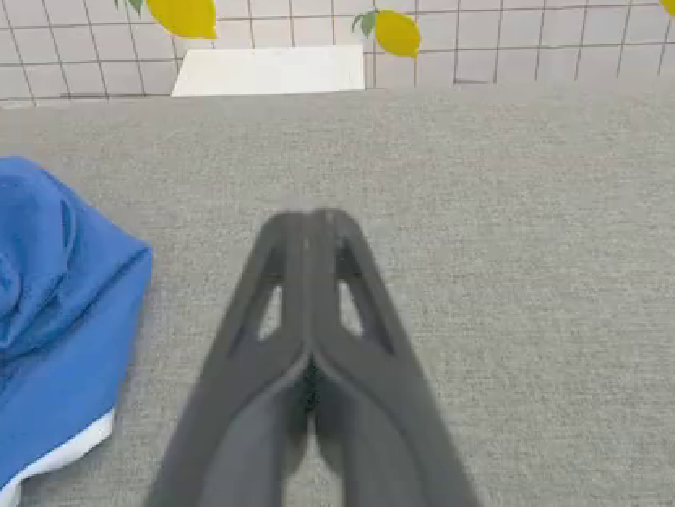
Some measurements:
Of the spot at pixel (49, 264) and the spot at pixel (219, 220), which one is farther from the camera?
the spot at pixel (219, 220)
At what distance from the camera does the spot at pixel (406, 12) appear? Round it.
90 centimeters
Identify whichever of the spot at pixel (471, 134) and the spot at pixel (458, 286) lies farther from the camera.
the spot at pixel (471, 134)
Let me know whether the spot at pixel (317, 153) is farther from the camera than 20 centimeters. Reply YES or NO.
YES
